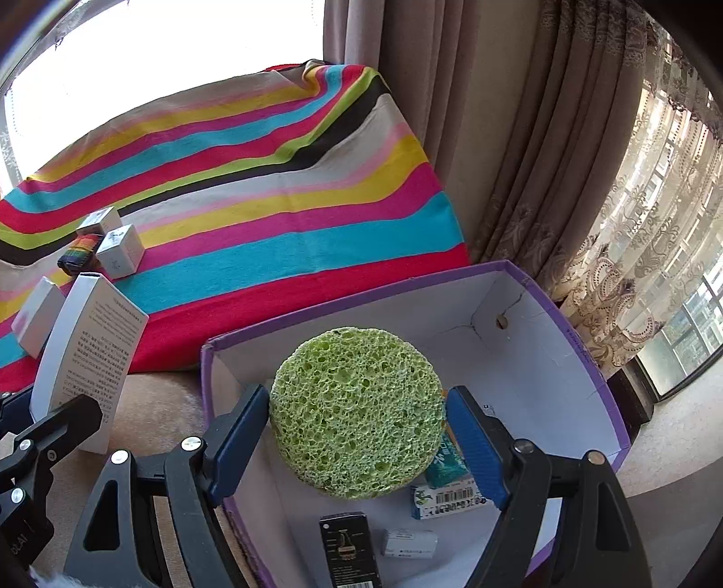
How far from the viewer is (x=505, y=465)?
0.062 meters

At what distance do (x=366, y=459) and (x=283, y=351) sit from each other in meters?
0.148

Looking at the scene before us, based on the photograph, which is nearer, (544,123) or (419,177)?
(419,177)

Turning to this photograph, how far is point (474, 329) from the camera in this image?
1.112 feet

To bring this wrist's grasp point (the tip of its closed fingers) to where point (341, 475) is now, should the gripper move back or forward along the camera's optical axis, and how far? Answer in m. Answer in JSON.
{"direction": "back", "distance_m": 0.034}

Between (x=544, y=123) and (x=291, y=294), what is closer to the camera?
(x=291, y=294)

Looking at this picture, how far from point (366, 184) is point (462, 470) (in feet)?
1.107

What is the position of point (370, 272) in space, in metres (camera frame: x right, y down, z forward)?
(0.012, -0.035, 0.243)

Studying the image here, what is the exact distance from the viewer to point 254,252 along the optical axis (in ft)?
0.826

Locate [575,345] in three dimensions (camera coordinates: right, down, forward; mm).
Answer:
(210, 32, 206)

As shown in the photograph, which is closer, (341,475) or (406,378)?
(341,475)

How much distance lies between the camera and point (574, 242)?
2.010 feet

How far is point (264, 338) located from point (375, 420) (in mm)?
127

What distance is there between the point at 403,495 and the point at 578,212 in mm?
809

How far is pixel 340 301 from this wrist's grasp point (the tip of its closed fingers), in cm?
9.6

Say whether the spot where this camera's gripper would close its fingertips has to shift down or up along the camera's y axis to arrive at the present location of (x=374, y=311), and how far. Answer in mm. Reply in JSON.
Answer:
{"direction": "up", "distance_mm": 37}

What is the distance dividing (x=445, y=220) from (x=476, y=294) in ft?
0.290

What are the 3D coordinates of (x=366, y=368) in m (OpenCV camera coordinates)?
(0.004, 0.024, 0.119)

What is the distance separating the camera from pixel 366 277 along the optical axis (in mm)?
240

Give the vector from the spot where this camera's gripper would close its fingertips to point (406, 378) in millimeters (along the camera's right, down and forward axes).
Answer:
(21, -8, -12)

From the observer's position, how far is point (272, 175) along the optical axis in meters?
0.363

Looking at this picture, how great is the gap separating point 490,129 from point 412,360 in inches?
31.63

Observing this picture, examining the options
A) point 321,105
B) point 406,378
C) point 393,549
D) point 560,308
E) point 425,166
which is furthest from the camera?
point 560,308

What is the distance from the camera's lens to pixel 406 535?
17.7 centimetres

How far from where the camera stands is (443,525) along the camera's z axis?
19.5 cm

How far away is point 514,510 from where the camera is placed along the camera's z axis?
0.148 ft

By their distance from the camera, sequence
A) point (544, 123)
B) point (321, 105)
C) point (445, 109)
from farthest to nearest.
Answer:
1. point (544, 123)
2. point (445, 109)
3. point (321, 105)
